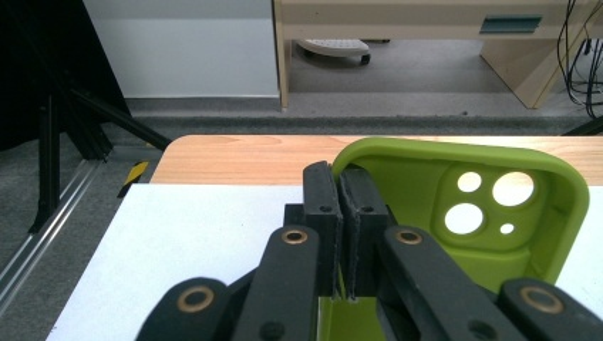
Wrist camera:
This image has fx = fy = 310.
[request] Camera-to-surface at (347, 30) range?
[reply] 122.7cm or so.
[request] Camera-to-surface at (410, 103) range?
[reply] 149.9cm or so.
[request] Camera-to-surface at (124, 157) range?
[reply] 125.3cm or so.
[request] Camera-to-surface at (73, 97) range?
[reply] 105.3cm or so.
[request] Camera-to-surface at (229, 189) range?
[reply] 27.9cm or so.
